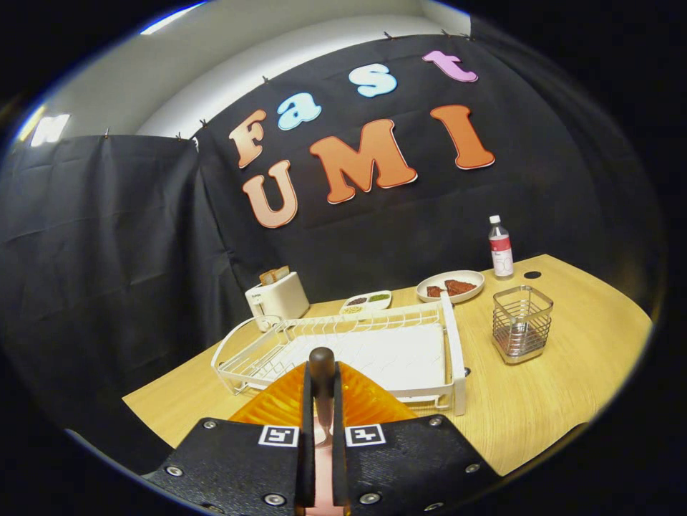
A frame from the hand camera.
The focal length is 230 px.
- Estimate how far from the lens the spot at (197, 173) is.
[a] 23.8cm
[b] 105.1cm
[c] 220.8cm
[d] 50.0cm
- b
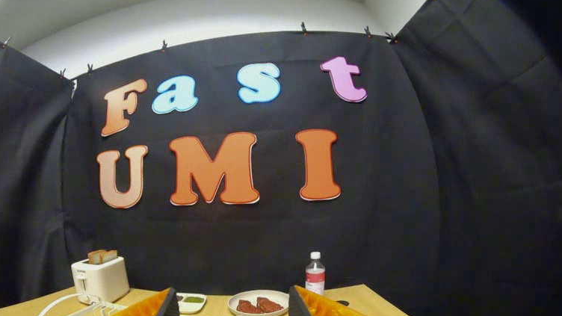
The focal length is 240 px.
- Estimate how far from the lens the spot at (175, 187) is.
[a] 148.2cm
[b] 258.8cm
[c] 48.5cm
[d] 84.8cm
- d
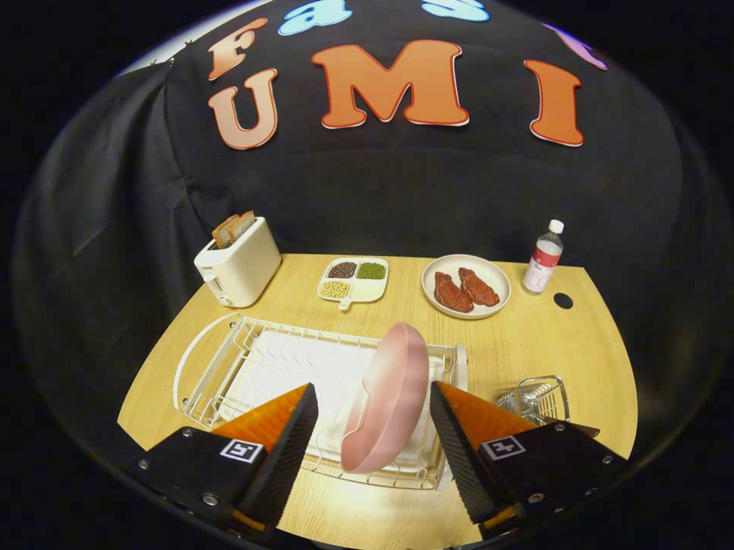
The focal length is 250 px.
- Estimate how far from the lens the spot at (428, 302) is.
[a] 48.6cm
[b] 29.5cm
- a
